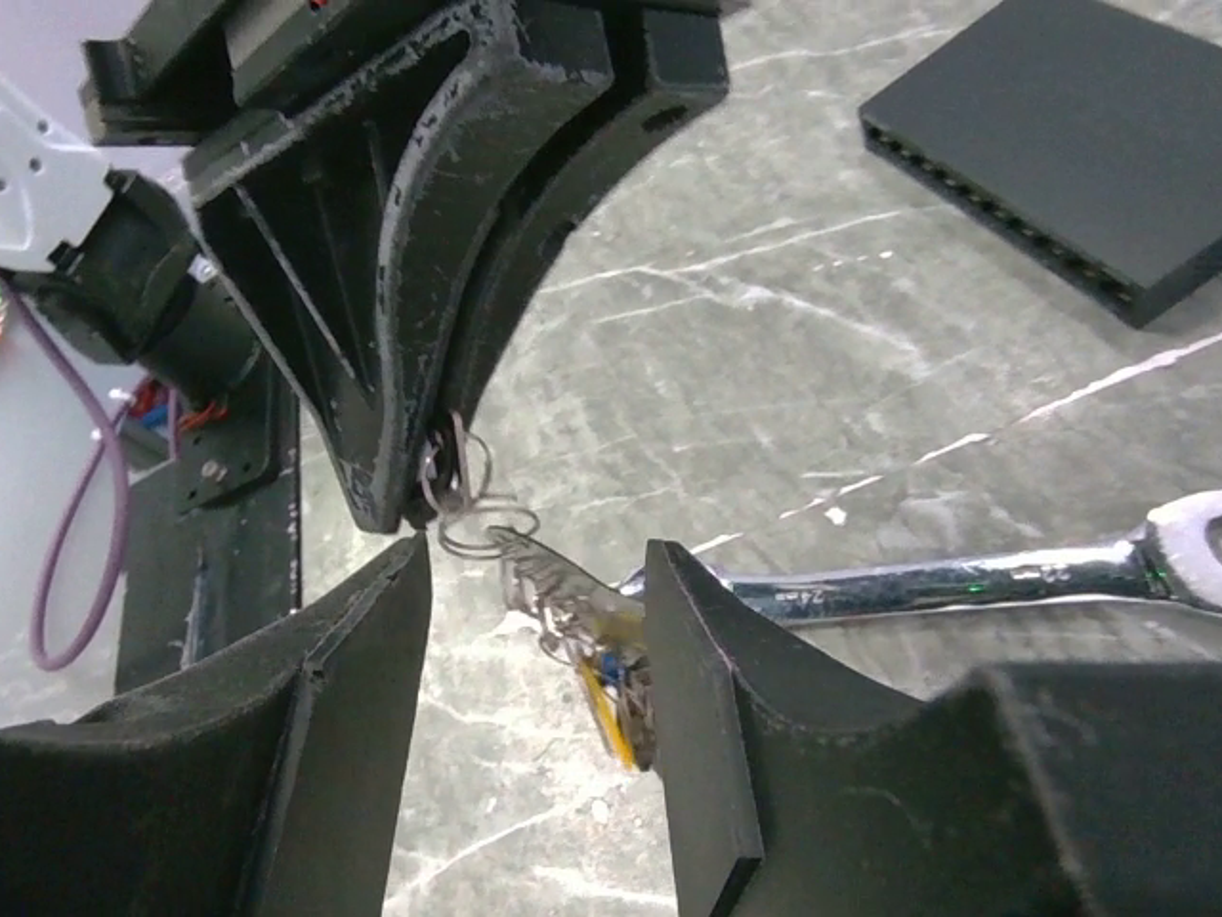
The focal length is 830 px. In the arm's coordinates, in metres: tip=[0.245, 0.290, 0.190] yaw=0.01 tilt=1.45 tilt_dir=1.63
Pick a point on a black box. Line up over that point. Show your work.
Black box: at (1114, 138)
Where the gripper would land: (766, 765)
Gap right in the image ≈ 0.170 m
Gap up in the image ≈ 0.212 m
Image right, in the arm's axes = (cos(yaw), sin(yaw)) = (cos(0.01), sin(0.01)) = (1.000, 0.010)
Image up, in the arm's axes = (-sin(yaw), cos(yaw)) = (-0.010, 1.000)
Move = gap right × image right + gap up × image up = 0.170 × (1.000, 0.010) + 0.212 × (-0.010, 1.000) = (0.168, 0.214) m
Target = tip + move = (0.245, 0.290) + (0.168, 0.214) = (0.413, 0.504) m
Distance to move = √(0.168² + 0.214²) = 0.272 m
Lined up already (within 0.02 m)? 0.272 ≥ 0.02, so no
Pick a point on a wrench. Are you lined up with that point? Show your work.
Wrench: at (1159, 564)
Where the gripper would land: (766, 765)
Gap right in the image ≈ 0.133 m
Gap up in the image ≈ 0.047 m
Image right, in the arm's axes = (cos(yaw), sin(yaw)) = (cos(0.01), sin(0.01)) = (1.000, 0.010)
Image up, in the arm's axes = (-sin(yaw), cos(yaw)) = (-0.010, 1.000)
Move = gap right × image right + gap up × image up = 0.133 × (1.000, 0.010) + 0.047 × (-0.010, 1.000) = (0.133, 0.048) m
Target = tip + move = (0.245, 0.290) + (0.133, 0.048) = (0.378, 0.338) m
Distance to move = √(0.133² + 0.048²) = 0.141 m
Lined up (within 0.02 m)? 0.141 ≥ 0.02, so no
